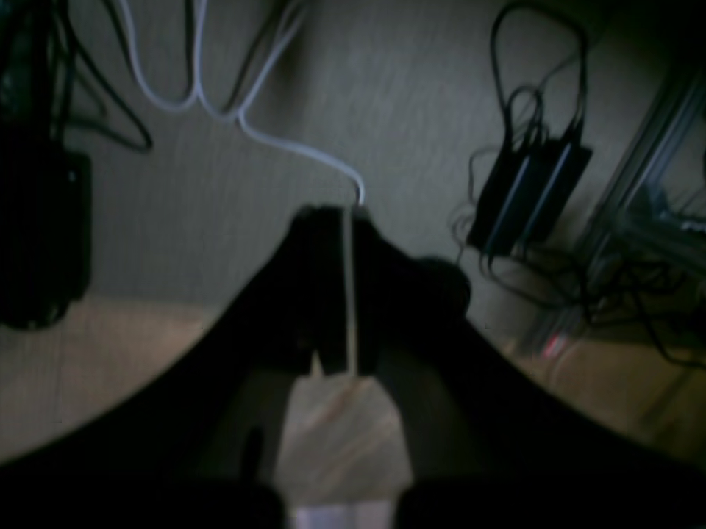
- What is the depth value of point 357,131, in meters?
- Relative to the camera, point 357,131 sits at a depth of 0.459 m.
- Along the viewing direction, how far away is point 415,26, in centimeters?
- From the viewpoint of this photo, point 415,26 is 42.7 cm away.
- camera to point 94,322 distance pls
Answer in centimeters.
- In this image, the depth of point 94,322 is roughly 48.4 cm.
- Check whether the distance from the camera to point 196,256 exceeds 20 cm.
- yes
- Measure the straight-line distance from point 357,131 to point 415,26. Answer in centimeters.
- Straight-line distance, point 357,131 to point 415,26: 12.2 cm.
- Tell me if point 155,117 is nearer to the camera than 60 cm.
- yes
